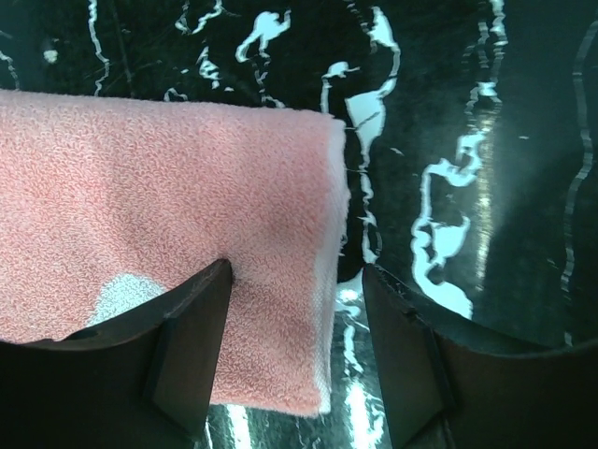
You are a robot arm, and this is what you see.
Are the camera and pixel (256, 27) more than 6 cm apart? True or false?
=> True.
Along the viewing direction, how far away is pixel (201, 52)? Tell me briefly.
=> 13.5 cm or so.
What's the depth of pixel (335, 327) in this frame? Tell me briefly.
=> About 16.7 cm.
